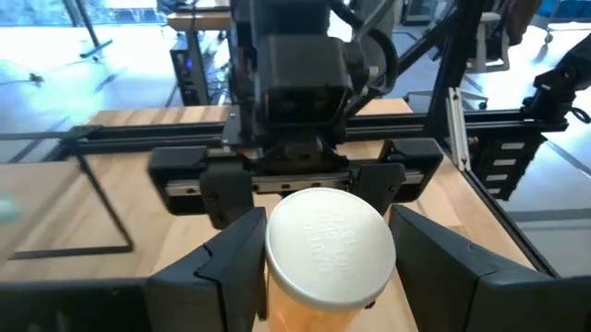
Report the depth value at the spot at pixel (550,24).
Options: 17 feet | 11 feet
Answer: 11 feet
If you measured straight from the white cap at pixel (325,244) to the spot at pixel (27,75) with a ruler, what would you get?
Options: 14 feet | 2 feet | 7 feet | 4 feet
Answer: 14 feet
Pick the farther one: the spot at pixel (183,130) or the white cap at pixel (325,244).
Options: the spot at pixel (183,130) | the white cap at pixel (325,244)
Answer: the spot at pixel (183,130)
